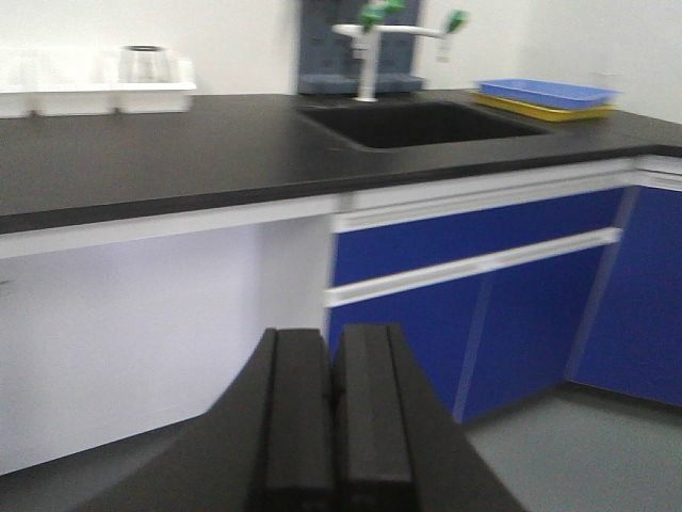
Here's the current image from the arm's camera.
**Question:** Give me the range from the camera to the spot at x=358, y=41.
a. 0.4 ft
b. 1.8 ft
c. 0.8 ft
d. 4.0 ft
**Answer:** d. 4.0 ft

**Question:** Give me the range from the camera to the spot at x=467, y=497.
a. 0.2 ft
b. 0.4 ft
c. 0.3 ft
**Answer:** a. 0.2 ft

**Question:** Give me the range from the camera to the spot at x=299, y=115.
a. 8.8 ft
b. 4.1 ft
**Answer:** b. 4.1 ft

